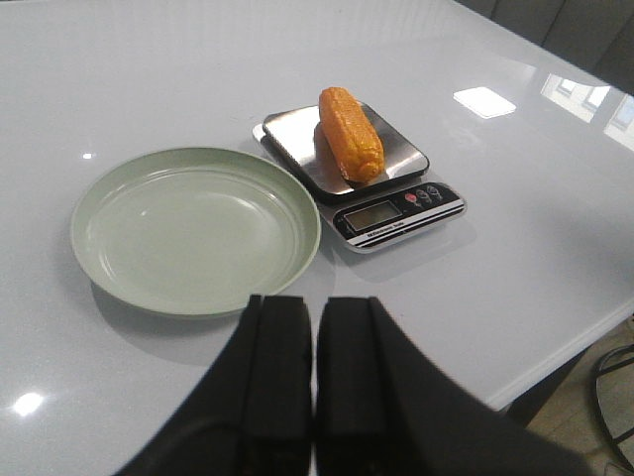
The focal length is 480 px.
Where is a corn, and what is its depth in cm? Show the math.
Pixel: (353, 139)
Endpoints: (329, 143), (371, 124)
Span in pixels = √((371 − 329)² + (143 − 124)²) = 46 px
Real span ≈ 4.3 cm
Distance from the camera = focal length × real span ÷ span in pixels = 480 × 4.3 ÷ 46 = 44.9 cm
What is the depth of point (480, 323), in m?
0.40
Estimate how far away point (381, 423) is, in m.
0.08
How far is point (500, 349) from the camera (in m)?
0.39
